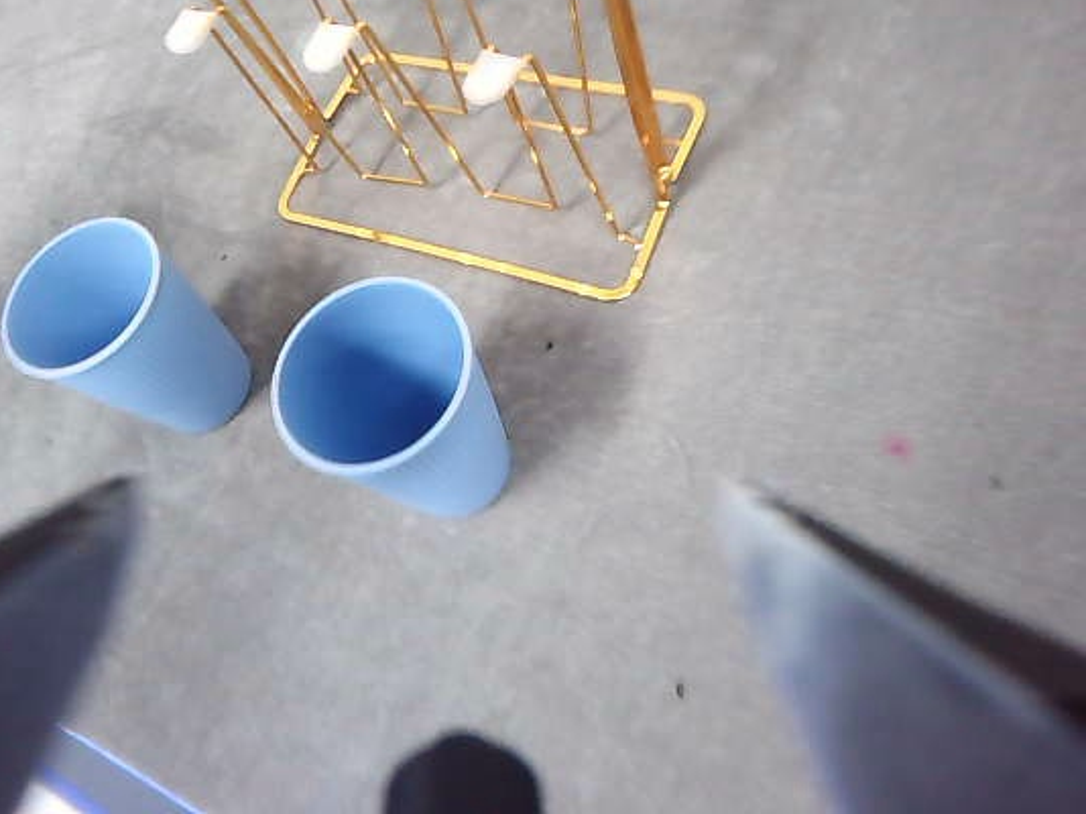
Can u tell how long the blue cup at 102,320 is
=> 119 mm.
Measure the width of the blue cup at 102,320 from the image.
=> 77 mm.
